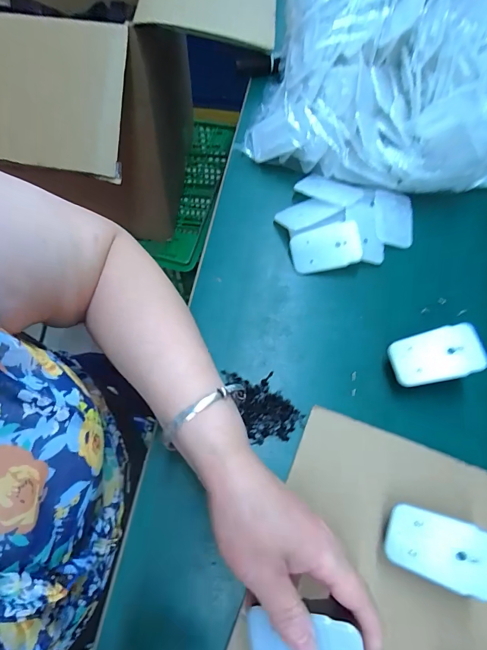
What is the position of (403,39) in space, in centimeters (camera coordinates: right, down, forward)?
(17.7, -31.4, 45.2)

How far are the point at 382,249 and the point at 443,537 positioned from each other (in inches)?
10.79

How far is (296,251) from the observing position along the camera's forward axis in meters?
0.402

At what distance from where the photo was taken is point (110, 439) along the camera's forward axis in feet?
1.078

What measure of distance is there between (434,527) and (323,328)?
0.188 m

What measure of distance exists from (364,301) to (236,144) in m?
0.244

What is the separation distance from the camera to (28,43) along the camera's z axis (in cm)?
48.9

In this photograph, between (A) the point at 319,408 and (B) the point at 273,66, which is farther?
(B) the point at 273,66

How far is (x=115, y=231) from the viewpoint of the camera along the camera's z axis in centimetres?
28.1

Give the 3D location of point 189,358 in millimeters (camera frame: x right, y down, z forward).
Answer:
(-38, 26, 252)

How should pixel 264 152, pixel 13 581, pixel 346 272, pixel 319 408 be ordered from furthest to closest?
pixel 264 152 → pixel 346 272 → pixel 319 408 → pixel 13 581

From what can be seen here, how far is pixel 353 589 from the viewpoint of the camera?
0.660ft

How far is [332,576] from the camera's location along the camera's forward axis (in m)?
0.200

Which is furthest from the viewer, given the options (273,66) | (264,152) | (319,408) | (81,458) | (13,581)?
(273,66)

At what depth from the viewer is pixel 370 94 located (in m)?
0.433

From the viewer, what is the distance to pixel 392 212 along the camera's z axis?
423 mm

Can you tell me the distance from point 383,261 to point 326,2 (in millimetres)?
279

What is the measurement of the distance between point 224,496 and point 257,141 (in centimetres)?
40.0

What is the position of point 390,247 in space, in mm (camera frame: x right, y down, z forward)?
(155, -78, 409)

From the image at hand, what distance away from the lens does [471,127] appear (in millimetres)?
397

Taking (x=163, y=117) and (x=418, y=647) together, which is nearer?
(x=418, y=647)

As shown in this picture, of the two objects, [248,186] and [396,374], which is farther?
[248,186]

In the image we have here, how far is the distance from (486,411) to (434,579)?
0.556ft
